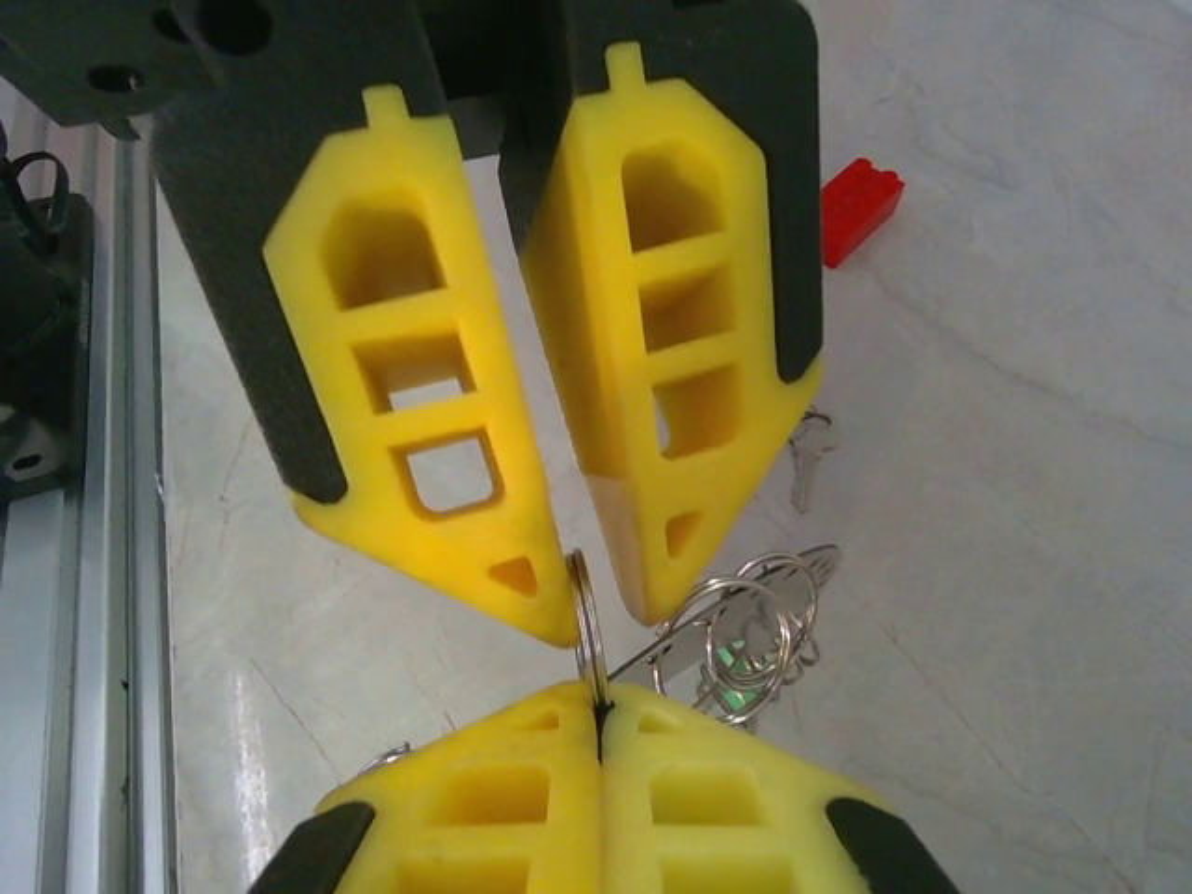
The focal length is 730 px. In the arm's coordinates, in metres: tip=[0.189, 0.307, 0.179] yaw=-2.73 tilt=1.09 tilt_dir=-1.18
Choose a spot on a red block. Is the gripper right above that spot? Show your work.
Red block: at (863, 203)
Spot straight below the gripper: (582, 874)
Gap right in the image ≈ 0.145 m
Gap up in the image ≈ 0.299 m
Image right, in the arm's axes = (cos(yaw), sin(yaw)) = (cos(-2.73), sin(-2.73)) = (-0.916, -0.400)
Image up, in the arm's axes = (-sin(yaw), cos(yaw)) = (0.400, -0.916)
Move = gap right × image right + gap up × image up = 0.145 × (-0.916, -0.400) + 0.299 × (0.400, -0.916) = (-0.013, -0.332) m
New position = tip + move = (0.189, 0.307) + (-0.013, -0.332) = (0.176, -0.025) m
Distance to move = √((-0.013)² + (-0.332)²) = 0.332 m
Lined up (within 0.02 m)? 0.332 ≥ 0.02, so no
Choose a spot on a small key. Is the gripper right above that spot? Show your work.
Small key: at (803, 462)
Spot straight below the gripper: (582, 874)
Gap right in the image ≈ 0.094 m
Gap up in the image ≈ 0.152 m
Image right, in the arm's axes = (cos(yaw), sin(yaw)) = (cos(-2.73), sin(-2.73)) = (-0.916, -0.400)
Image up, in the arm's axes = (-sin(yaw), cos(yaw)) = (0.400, -0.916)
Move = gap right × image right + gap up × image up = 0.094 × (-0.916, -0.400) + 0.152 × (0.400, -0.916) = (-0.025, -0.177) m
New position = tip + move = (0.189, 0.307) + (-0.025, -0.177) = (0.164, 0.130) m
Distance to move = √((-0.025)² + (-0.177)²) = 0.179 m
Lined up (within 0.02 m)? 0.179 ≥ 0.02, so no
